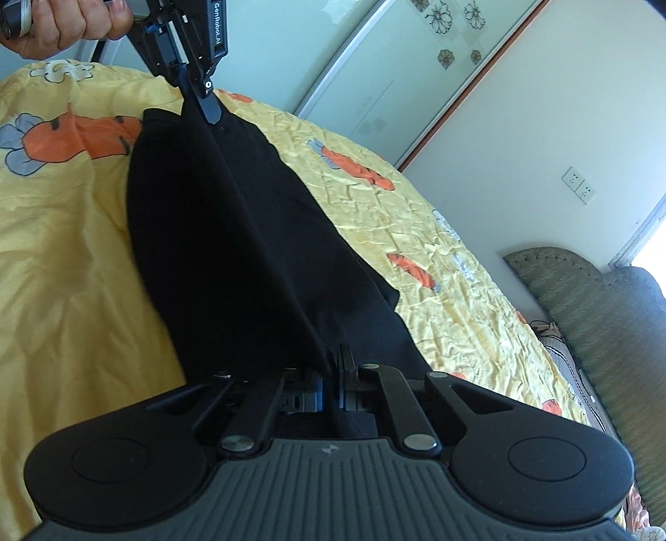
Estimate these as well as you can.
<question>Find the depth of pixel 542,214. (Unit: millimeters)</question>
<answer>1189 millimeters</answer>
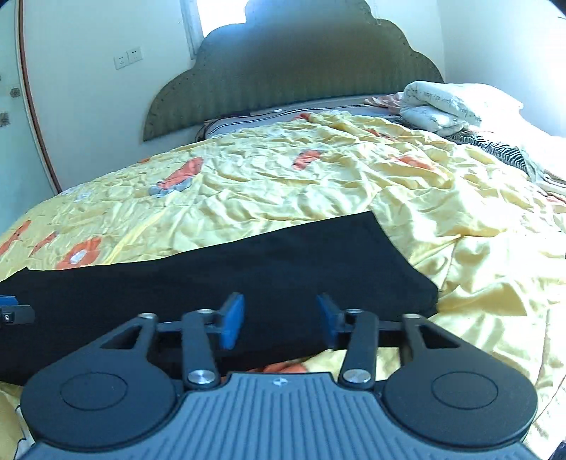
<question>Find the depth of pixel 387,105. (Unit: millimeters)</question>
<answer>1114 millimeters</answer>
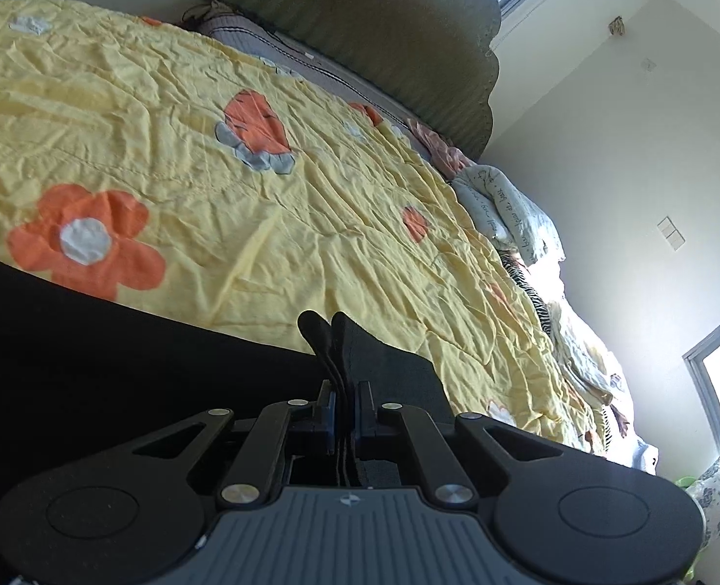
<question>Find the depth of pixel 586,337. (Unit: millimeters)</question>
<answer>868 millimeters</answer>
